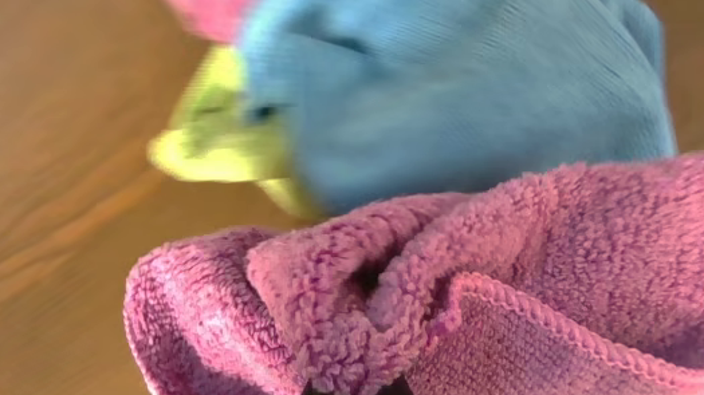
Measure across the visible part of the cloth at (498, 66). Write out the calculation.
Actual size ≈ 19.5 cm
Opposite edges: (249, 105), (662, 42)
Size in pixels = √((662 - 249)² + (105 - 42)²) = 418 px
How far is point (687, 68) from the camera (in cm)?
20.0
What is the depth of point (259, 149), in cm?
21.0
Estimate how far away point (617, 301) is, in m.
0.124
